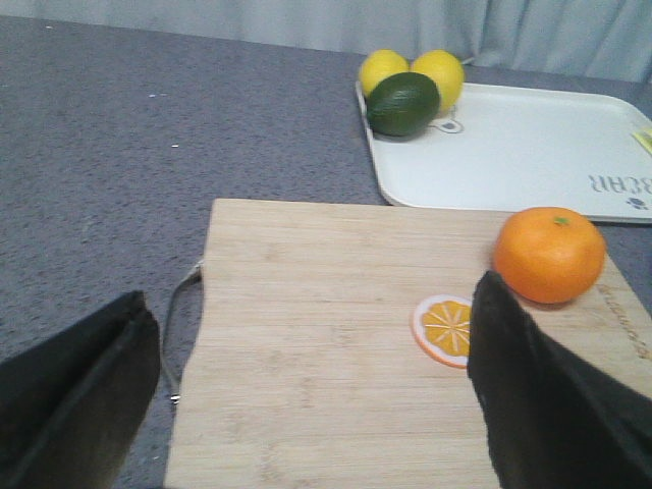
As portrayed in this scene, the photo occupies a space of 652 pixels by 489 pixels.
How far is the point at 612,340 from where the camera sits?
35.1 centimetres

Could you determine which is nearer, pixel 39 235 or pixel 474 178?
pixel 39 235

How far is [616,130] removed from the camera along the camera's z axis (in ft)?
2.051

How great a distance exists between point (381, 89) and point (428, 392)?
1.067 feet

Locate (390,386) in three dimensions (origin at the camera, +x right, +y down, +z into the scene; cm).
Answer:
(3.8, 9.8, 30.0)

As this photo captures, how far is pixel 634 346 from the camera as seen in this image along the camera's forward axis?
347 mm

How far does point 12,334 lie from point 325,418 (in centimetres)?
19.8

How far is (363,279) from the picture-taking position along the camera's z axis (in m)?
0.362

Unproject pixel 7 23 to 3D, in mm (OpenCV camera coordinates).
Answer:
(-408, -253, 642)

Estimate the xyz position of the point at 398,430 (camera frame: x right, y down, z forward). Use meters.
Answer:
(0.040, 0.116, 0.280)

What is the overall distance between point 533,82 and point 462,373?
559mm

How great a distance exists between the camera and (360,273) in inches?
14.44

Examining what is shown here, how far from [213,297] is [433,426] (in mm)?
158

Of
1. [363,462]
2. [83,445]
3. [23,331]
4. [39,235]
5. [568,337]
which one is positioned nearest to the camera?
[83,445]

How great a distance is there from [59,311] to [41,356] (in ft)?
0.939

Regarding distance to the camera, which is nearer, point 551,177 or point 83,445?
point 83,445

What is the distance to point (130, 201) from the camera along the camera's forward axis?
41.6 centimetres

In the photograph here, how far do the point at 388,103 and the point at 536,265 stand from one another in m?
0.237

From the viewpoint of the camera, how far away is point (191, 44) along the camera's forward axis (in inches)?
26.30

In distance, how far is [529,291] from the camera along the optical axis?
359mm

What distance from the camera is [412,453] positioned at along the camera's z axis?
271 millimetres

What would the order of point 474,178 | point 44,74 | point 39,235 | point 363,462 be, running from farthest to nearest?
point 44,74
point 474,178
point 39,235
point 363,462

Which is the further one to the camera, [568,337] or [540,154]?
[540,154]
